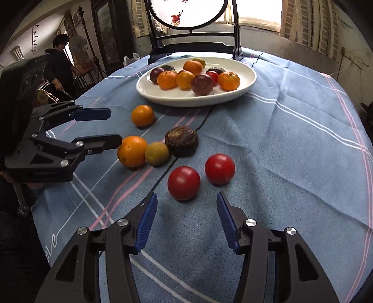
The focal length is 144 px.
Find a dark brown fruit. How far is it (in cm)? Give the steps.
Position in the image: (181, 139)
Edges: (165, 143), (198, 139)
Size in pixels = √((198 − 165)² + (143 − 139)²) = 33 px
True size ≈ 3.8 cm
Depth = focal length × true size / size in pixels = 144 × 3.8 / 33 = 16.6 cm
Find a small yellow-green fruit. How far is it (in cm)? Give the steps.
Position in the image: (157, 153)
Edges: (145, 159), (168, 147)
Size in pixels = √((168 − 145)² + (159 − 147)²) = 26 px
True size ≈ 2.9 cm
Depth = focal length × true size / size in pixels = 144 × 2.9 / 26 = 16.1 cm
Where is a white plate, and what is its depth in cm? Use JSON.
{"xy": [242, 91], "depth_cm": 19.6}
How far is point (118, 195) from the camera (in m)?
0.147
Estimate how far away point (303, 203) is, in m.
0.110
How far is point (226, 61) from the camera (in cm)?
30.3
